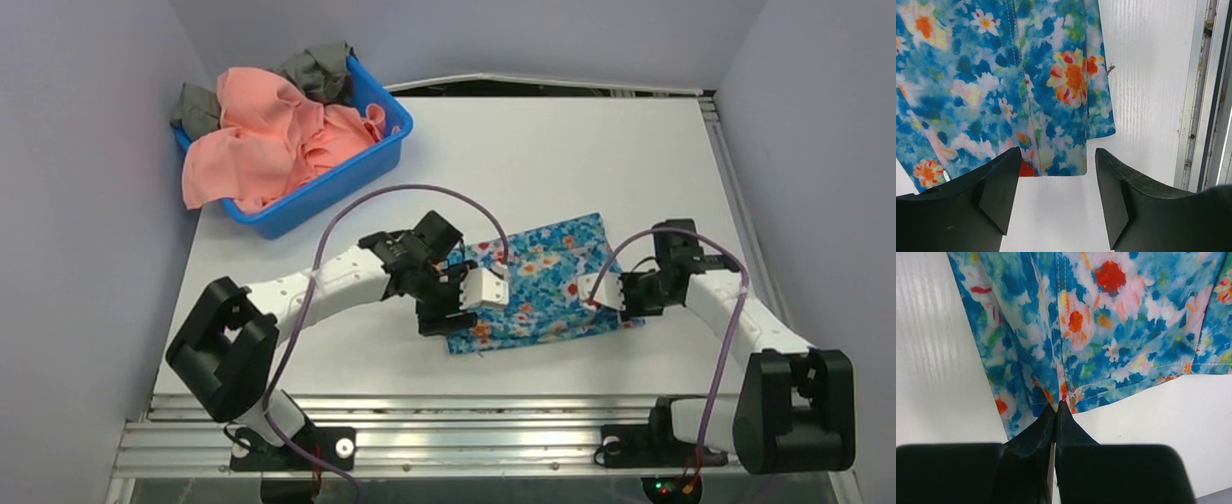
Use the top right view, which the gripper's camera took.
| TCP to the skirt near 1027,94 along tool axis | 3.9 centimeters. |
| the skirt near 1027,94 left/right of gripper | Left. |
